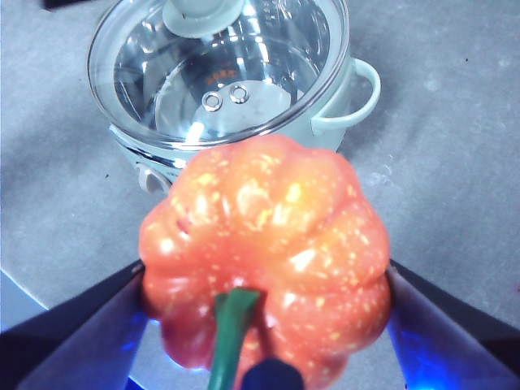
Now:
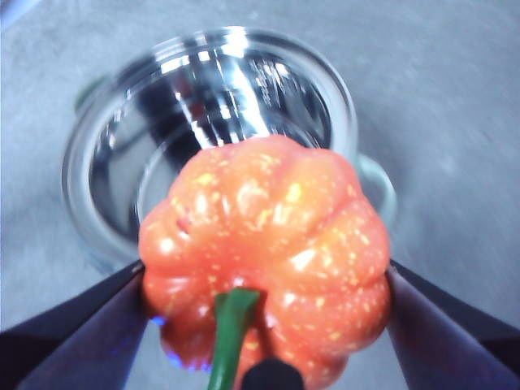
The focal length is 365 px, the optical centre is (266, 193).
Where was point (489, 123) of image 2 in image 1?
[468, 48]
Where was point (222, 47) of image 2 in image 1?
out of view
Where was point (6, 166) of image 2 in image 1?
[24, 98]
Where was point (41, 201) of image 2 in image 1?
[61, 126]
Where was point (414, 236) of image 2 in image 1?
[397, 144]
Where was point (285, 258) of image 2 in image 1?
moved
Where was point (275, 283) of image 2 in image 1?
moved
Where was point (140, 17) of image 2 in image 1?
out of view
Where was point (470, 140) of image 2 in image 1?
[450, 63]
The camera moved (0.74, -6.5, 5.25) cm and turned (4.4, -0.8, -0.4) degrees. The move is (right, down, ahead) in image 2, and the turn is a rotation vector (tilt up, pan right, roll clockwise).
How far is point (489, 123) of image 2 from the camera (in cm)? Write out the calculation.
Same point in image 1: (468, 48)
Lens distortion: small
Corrected for the turn = (468, 48) rotated by (-4.4, 0.8, 0.4) degrees = (470, 80)
Shift in y = 80 - 123 = -43 px
Pixels from centre = 80 - 193 = -113 px
Depth = (focal length · move down - pixels from centre · move ahead) / shift = (365 · (-6.5) - (-113) · 5.25) / (-43) = (-2372.5 - (-593.25)) / (-43) = -1779.25 / (-43) = 41.4 cm
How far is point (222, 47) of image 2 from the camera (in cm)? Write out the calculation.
Same point in image 1: out of view, so can't triangulate
Depth ≈ 34.7 cm
